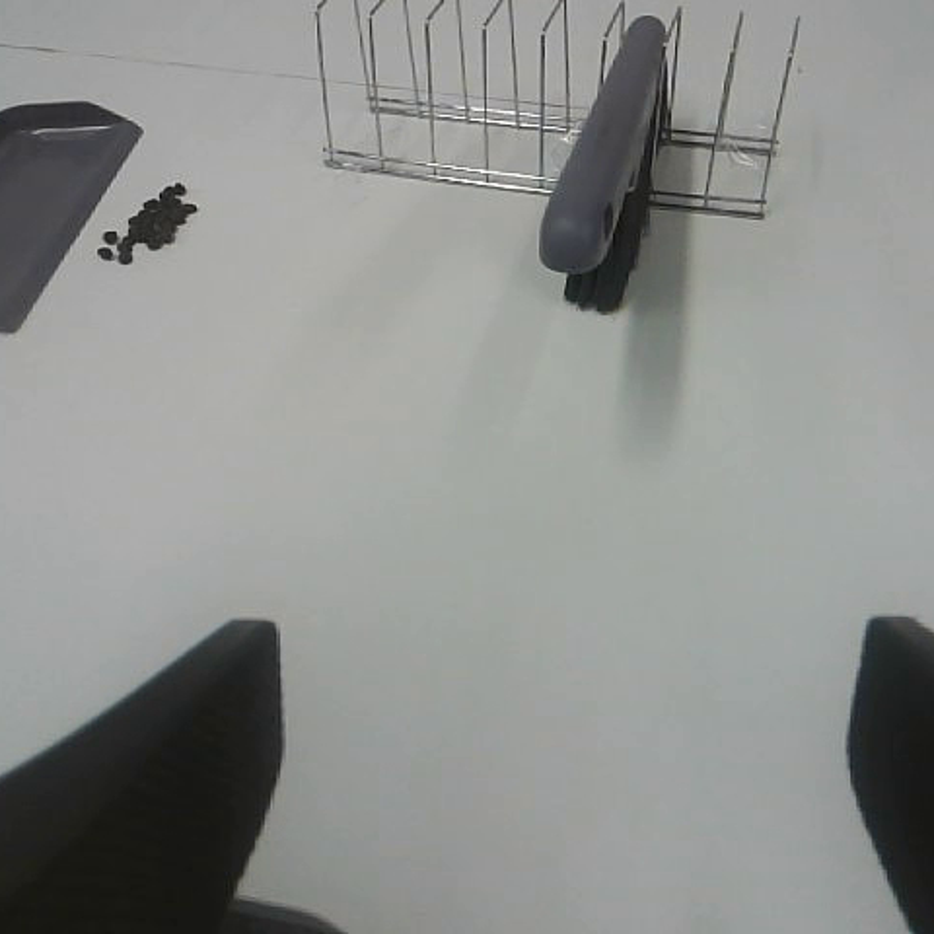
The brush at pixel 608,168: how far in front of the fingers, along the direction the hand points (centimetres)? 35.3
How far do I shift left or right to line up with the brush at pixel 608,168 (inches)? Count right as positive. +1.0
